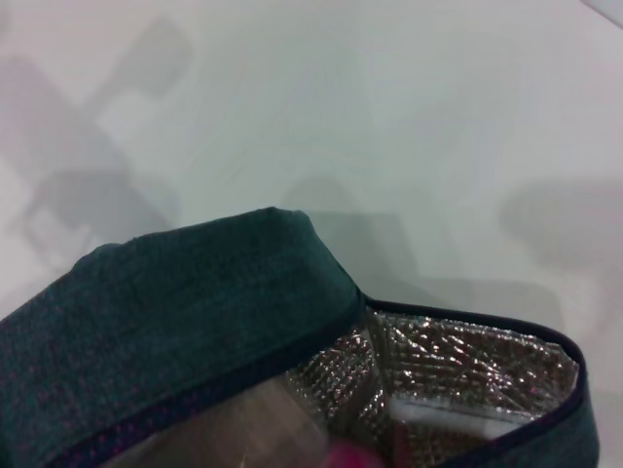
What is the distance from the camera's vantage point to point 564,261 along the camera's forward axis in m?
0.339

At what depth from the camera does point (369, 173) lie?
0.373 metres

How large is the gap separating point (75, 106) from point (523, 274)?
32.3 cm

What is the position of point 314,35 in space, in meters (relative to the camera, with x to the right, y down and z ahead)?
(-0.002, -0.140, 0.412)

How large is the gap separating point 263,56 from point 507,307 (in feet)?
0.769

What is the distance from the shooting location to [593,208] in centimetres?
34.6

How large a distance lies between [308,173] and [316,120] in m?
0.038

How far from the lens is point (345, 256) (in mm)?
358

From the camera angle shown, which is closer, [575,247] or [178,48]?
[575,247]

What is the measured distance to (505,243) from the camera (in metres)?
0.346

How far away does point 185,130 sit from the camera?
0.404m

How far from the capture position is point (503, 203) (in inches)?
13.95

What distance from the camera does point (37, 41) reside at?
449mm

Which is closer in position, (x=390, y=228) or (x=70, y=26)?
(x=390, y=228)

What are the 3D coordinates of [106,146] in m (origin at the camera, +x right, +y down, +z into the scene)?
(-0.146, -0.062, 0.409)

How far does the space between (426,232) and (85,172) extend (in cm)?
23.4

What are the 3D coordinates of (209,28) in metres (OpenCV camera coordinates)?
(-0.078, -0.150, 0.428)

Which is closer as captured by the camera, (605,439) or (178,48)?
(605,439)

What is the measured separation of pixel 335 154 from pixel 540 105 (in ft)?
0.431

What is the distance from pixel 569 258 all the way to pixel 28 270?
33.6 centimetres

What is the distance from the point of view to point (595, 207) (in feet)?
1.137
